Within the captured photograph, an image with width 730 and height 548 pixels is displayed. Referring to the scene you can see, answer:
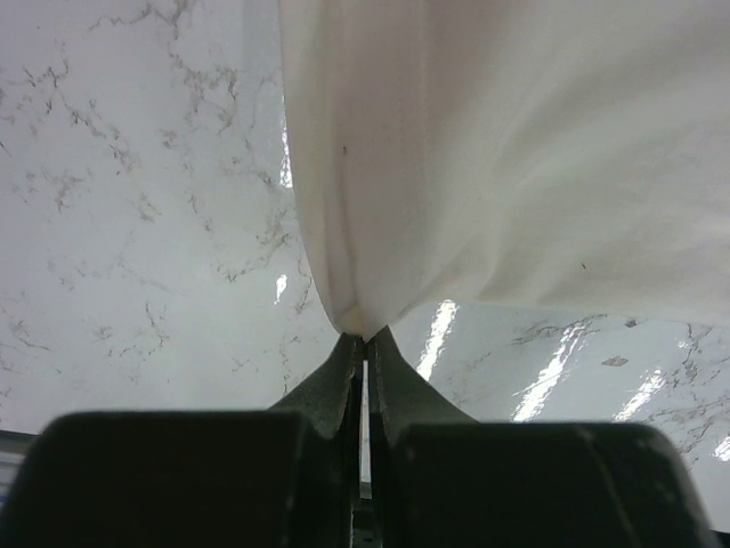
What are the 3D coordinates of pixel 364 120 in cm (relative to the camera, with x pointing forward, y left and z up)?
(14.1, 0.2, 4.9)

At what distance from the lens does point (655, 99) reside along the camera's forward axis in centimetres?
13.1

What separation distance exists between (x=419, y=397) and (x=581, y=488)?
2.15 inches

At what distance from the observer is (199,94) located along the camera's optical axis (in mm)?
140

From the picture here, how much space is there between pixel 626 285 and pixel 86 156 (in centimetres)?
20.2

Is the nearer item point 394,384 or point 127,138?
point 394,384

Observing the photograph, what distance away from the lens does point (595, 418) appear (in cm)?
22.9

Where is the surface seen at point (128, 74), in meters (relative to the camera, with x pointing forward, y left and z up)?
(0.137, 0.075, 0.062)

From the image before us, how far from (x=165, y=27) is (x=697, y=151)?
0.165 meters

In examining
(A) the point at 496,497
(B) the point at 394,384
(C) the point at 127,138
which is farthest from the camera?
(C) the point at 127,138

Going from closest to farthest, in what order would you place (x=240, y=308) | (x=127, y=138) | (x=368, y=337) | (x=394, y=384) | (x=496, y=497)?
(x=496, y=497) < (x=394, y=384) < (x=368, y=337) < (x=127, y=138) < (x=240, y=308)

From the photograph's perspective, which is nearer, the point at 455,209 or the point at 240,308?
the point at 455,209

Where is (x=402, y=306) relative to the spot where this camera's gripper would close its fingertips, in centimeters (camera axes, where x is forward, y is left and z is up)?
(3.5, -1.4, 0.6)

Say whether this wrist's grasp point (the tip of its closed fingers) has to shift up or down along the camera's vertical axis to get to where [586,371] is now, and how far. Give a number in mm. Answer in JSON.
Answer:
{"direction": "down", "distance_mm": 26}

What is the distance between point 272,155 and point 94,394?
18.0cm

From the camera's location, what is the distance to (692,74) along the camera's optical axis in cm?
12.6

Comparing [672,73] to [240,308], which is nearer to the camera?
[672,73]

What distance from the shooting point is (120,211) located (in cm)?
16.8

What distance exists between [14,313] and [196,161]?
5.11 inches

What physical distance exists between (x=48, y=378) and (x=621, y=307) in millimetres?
279

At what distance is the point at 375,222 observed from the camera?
162 mm

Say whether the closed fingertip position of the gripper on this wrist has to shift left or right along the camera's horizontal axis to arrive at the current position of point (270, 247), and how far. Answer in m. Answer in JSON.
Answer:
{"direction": "left", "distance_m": 0.037}

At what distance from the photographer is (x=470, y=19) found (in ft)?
0.398

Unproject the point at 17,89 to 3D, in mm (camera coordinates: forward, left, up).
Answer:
(141, 113, 60)

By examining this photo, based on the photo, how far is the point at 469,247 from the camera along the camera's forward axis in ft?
0.544

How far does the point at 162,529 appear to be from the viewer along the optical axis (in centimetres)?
2.9

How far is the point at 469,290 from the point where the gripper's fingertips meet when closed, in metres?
0.051
